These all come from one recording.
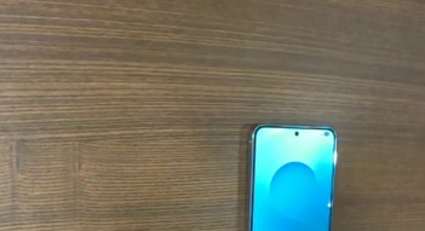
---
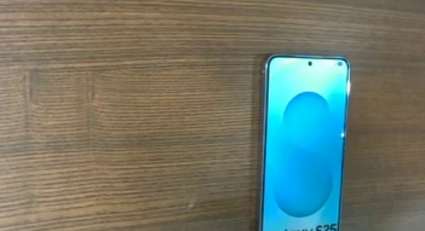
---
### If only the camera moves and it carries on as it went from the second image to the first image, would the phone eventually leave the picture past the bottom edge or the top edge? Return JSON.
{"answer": "the bottom edge"}

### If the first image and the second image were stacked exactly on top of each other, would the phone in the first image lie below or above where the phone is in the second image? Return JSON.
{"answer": "below"}

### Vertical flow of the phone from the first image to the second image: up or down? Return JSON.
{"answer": "up"}

